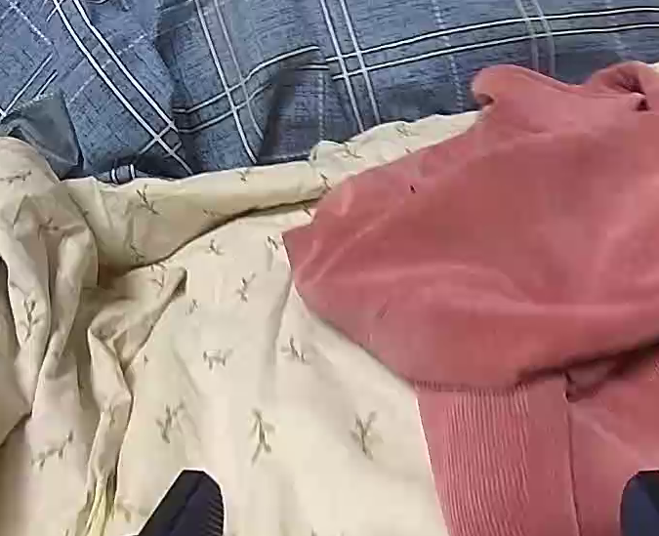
What is the distance between the camera and the spot at column 380, row 4?
(A) 9.3cm (B) 20.4cm (C) 44.9cm (D) 98.7cm
Answer:
C
Do you think the spot at column 383, row 352 or the spot at column 638, row 251 is closer to the camera?
(A) the spot at column 383, row 352 (B) the spot at column 638, row 251
Answer:
B
Tell me the distance between the spot at column 383, row 352 and the spot at column 169, row 416.
(A) 10.7cm (B) 7.3cm
Answer:
A
Compute the depth of the spot at column 137, row 343 in camera coordinates.
(A) 83.8cm (B) 53.3cm (C) 33.9cm
Answer:
C
